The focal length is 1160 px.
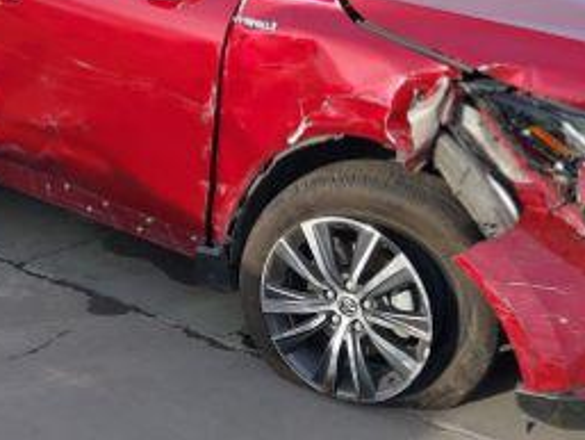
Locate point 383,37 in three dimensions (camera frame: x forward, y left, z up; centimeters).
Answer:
(319, -25, 50)

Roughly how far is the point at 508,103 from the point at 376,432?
1022 mm

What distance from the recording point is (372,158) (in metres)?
3.31

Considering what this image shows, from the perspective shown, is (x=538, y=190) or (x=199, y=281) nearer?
(x=538, y=190)

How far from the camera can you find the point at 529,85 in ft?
9.83

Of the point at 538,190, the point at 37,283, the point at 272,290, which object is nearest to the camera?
the point at 538,190

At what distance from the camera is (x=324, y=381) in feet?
11.6

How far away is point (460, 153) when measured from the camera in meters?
3.04

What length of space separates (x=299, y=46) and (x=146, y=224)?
902 millimetres

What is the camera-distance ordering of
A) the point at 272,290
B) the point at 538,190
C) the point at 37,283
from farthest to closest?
1. the point at 37,283
2. the point at 272,290
3. the point at 538,190

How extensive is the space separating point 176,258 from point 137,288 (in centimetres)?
31

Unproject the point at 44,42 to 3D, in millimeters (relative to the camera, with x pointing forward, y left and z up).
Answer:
(3840, 827, 591)

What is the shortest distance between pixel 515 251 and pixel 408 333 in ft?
1.56

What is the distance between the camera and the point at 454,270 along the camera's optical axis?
124 inches

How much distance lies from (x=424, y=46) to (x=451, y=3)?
0.73 feet

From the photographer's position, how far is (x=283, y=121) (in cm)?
335

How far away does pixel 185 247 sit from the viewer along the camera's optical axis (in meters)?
3.77

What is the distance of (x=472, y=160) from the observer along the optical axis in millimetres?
3034

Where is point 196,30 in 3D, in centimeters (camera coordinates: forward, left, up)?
(348, 29, 57)

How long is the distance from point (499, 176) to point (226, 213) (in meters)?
0.94

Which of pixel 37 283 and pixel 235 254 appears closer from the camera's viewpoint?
pixel 235 254

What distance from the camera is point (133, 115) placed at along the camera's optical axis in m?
3.68

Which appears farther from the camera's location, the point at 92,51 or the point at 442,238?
the point at 92,51
